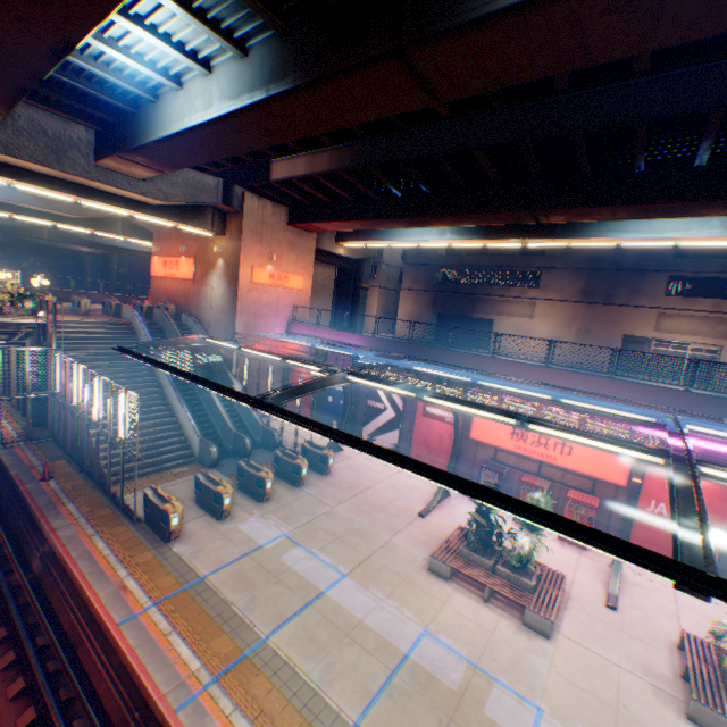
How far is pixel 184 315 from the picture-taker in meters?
26.6

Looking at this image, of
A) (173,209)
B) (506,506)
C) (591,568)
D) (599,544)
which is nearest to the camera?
(599,544)

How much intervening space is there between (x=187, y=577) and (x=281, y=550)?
3.01m

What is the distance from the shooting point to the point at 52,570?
1188 cm

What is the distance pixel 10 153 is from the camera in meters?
14.5

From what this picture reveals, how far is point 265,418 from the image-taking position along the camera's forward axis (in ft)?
87.6

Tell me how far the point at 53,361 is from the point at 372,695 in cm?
2063

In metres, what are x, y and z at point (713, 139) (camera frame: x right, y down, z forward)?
(10.89, -6.97, 11.30)

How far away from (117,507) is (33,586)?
3112mm

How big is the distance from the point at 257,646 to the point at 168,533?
5.34 meters

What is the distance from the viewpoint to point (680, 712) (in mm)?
8867

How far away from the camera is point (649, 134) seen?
1212cm

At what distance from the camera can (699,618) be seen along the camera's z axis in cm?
1206

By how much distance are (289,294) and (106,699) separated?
22.2 meters

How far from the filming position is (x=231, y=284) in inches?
938

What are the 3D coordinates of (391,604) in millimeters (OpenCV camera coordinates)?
(848, 7357, 11078)

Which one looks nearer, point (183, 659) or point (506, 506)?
point (506, 506)

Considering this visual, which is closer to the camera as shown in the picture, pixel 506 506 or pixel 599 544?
pixel 599 544

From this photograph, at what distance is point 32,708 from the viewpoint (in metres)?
8.30

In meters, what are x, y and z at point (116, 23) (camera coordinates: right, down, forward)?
(-6.53, -8.99, 9.61)

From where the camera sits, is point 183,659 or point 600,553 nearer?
point 183,659

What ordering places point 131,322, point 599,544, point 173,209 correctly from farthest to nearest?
point 131,322 → point 173,209 → point 599,544

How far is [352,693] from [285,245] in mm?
24030
